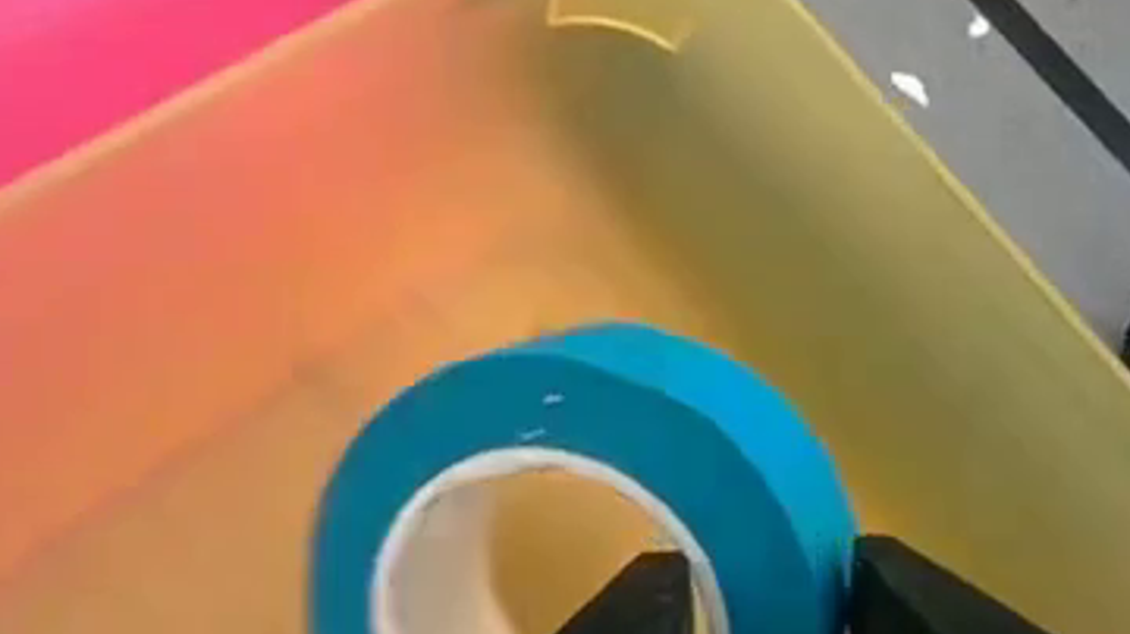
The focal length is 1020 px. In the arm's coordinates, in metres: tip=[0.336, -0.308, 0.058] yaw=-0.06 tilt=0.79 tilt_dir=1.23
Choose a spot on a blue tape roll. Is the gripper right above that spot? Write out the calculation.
Blue tape roll: at (607, 400)
Spot straight below the gripper: (768, 576)
Gap right in the image ≈ -0.020 m
Gap up in the image ≈ 0.016 m
Image right, in the arm's axes = (cos(yaw), sin(yaw)) = (cos(-0.06), sin(-0.06)) = (0.998, -0.060)
Image up, in the arm's axes = (-sin(yaw), cos(yaw)) = (0.060, 0.998)
Move = gap right × image right + gap up × image up = -0.020 × (0.998, -0.060) + 0.016 × (0.060, 0.998) = (-0.019, 0.017) m
New position = tip + move = (0.336, -0.308) + (-0.019, 0.017) = (0.317, -0.291) m
Distance to move = √((-0.019)² + 0.017²) = 0.025 m
Lined up (within 0.02 m)? 0.025 ≥ 0.02, so no
